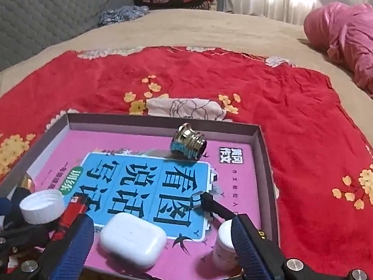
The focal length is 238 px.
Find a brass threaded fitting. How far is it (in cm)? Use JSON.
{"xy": [187, 141], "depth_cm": 28.3}
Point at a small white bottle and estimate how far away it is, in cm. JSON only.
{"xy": [224, 247], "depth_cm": 16.4}
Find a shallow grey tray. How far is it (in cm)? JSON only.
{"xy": [267, 168], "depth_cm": 24.8}
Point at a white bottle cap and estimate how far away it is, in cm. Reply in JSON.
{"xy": [41, 207], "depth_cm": 21.1}
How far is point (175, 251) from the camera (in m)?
0.206
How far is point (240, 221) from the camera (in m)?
0.101
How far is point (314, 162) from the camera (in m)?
0.290
